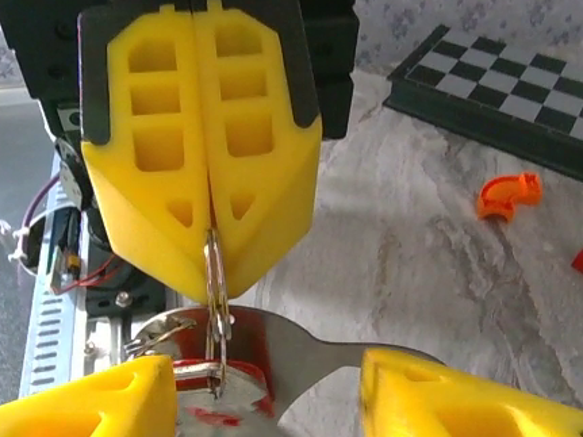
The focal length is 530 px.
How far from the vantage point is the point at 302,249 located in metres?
0.525

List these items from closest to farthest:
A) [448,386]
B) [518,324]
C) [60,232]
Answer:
[448,386], [518,324], [60,232]

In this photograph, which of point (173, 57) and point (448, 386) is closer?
point (448, 386)

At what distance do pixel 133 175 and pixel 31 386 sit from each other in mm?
393

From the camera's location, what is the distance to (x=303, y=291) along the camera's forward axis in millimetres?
492

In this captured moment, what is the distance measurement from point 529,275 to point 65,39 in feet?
1.579

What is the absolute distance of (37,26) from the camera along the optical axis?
13.3 centimetres

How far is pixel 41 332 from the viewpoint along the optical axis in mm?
455

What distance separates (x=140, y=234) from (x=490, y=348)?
41.7 cm

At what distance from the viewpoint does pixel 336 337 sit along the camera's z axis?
46.2 cm

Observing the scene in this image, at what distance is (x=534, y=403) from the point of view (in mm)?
75

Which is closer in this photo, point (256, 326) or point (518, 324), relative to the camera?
point (256, 326)

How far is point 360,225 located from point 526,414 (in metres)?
0.478

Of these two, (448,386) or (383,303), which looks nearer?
(448,386)

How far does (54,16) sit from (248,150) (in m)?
0.068

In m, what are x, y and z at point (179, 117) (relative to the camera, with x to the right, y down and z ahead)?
(-0.024, -0.021, 0.109)

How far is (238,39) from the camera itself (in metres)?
0.121

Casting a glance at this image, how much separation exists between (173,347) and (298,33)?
0.075m

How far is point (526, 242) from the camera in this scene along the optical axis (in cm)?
54.0

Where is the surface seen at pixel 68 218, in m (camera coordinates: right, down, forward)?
(-0.235, 0.000, 0.545)

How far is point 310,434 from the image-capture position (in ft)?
1.333

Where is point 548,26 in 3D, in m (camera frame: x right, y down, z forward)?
(0.417, -0.312, 0.854)

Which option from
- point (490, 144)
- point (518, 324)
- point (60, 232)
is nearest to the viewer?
point (518, 324)
